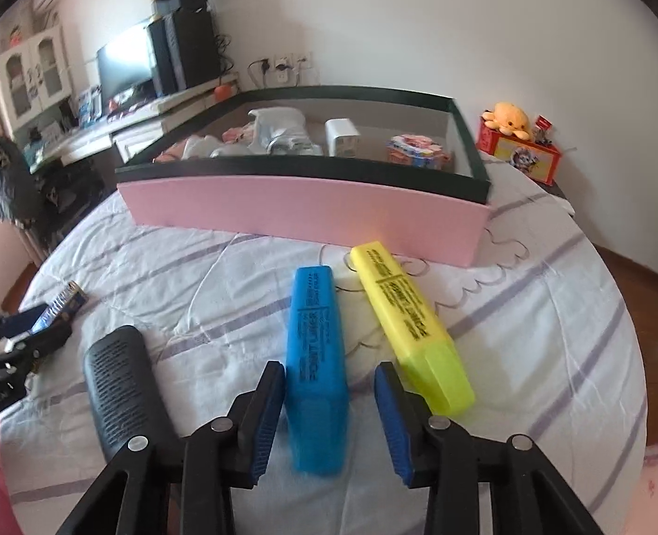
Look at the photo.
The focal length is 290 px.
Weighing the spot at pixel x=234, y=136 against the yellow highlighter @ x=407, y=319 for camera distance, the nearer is the yellow highlighter @ x=407, y=319.
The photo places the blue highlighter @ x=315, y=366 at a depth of 0.099 m.
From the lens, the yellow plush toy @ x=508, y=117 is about 0.812 m away.
